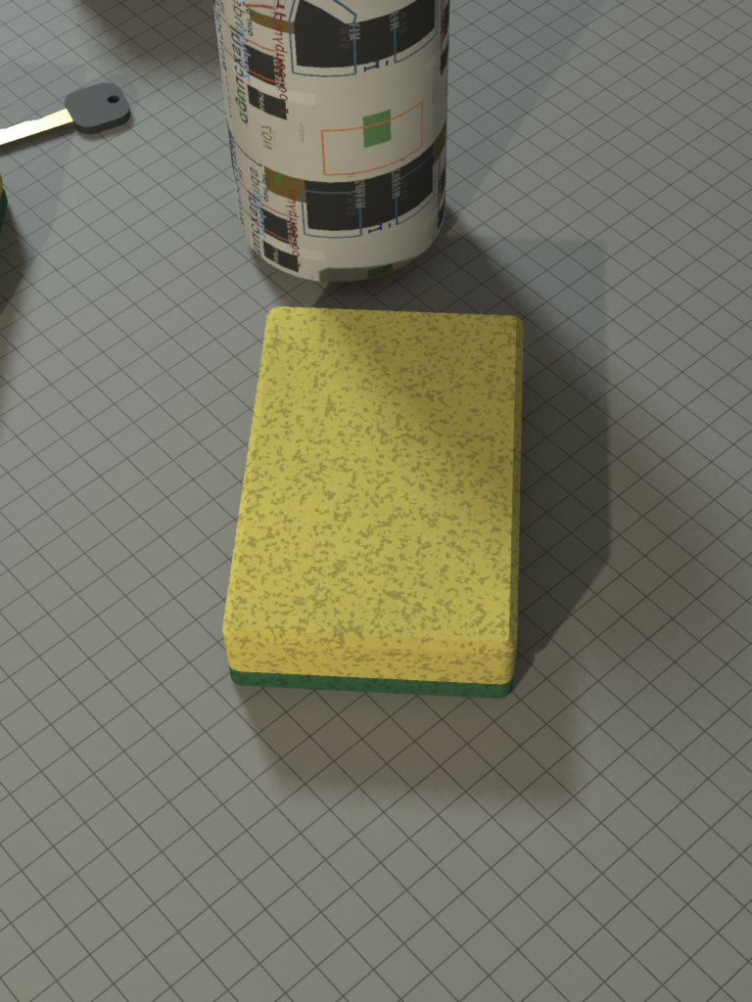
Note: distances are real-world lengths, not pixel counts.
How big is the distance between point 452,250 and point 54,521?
0.147m

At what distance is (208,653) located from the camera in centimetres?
41.9

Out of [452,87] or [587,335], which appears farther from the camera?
[452,87]

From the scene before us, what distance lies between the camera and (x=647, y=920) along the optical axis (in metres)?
0.376

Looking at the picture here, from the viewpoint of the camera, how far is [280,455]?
42.5 centimetres

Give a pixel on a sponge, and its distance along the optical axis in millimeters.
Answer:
(381, 506), 415 millimeters

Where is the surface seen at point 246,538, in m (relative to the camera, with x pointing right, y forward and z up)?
(-0.032, 0.410, -0.009)

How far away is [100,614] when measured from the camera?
427mm

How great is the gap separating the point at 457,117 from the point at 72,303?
0.141 metres

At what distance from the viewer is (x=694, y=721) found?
1.329ft

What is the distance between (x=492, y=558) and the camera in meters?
0.405

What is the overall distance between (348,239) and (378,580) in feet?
0.384

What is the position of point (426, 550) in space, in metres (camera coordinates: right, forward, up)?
(0.012, 0.407, -0.012)

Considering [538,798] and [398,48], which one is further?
[398,48]

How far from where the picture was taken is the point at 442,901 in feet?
1.243

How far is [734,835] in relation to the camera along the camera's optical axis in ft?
1.271

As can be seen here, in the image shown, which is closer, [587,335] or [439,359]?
[439,359]

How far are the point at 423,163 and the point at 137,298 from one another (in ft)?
0.310
